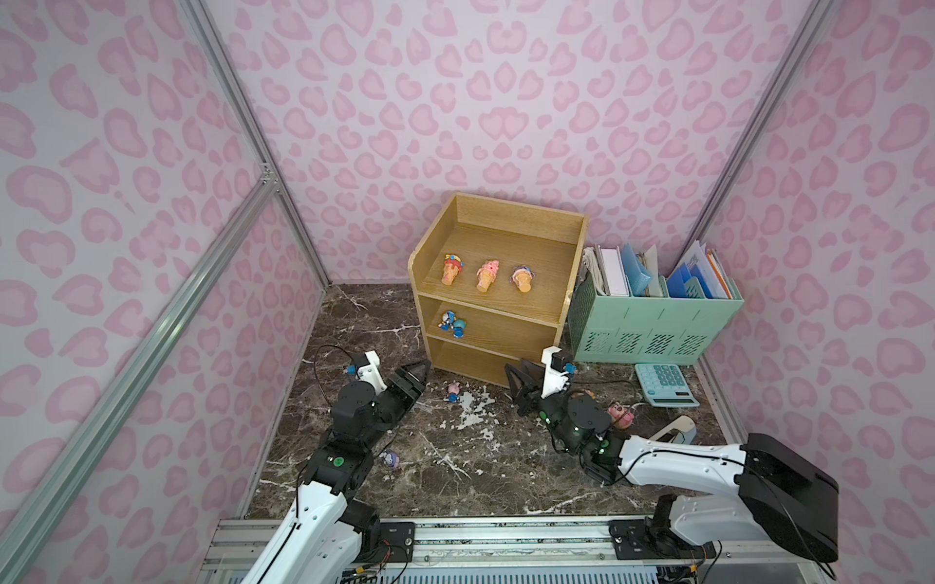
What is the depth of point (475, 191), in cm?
103.0
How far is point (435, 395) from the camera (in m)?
0.970
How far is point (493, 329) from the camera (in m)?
0.895
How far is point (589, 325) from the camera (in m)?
0.904
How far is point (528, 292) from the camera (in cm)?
75.5
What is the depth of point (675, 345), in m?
0.949
